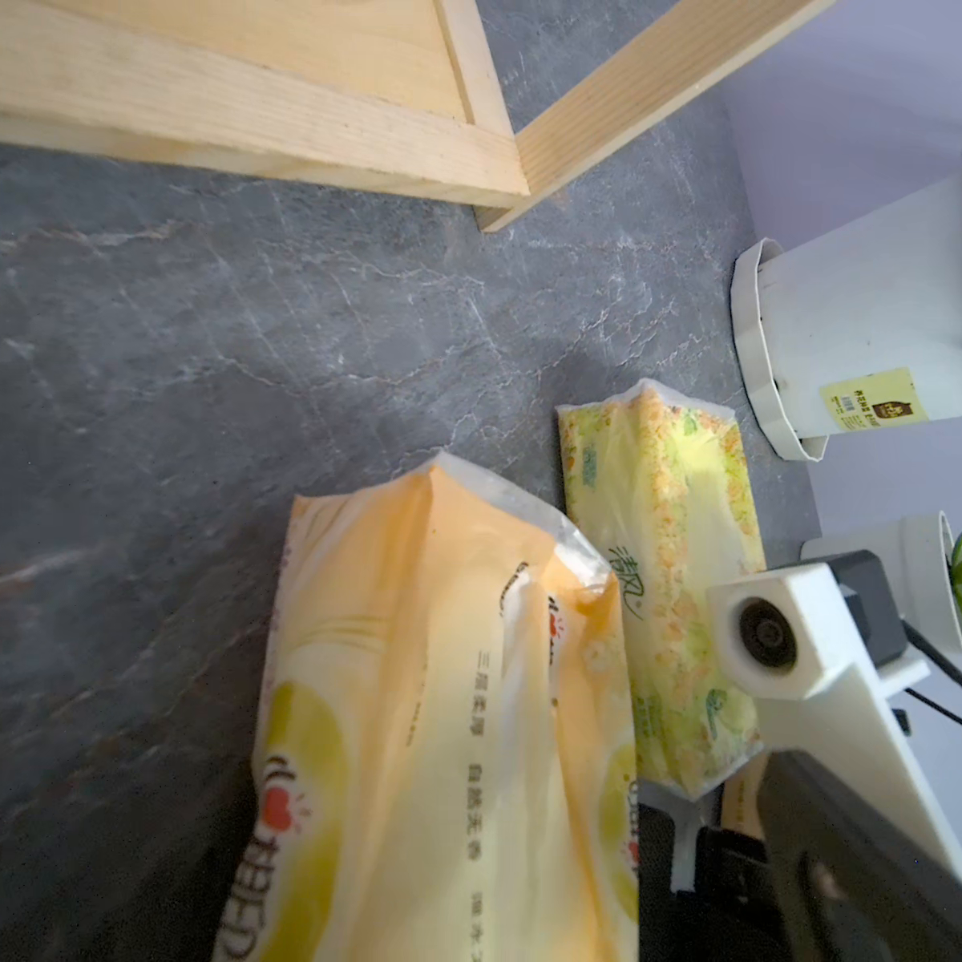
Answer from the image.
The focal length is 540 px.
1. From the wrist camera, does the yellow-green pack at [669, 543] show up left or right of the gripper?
right
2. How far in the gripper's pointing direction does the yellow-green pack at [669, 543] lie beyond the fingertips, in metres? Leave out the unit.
0.087
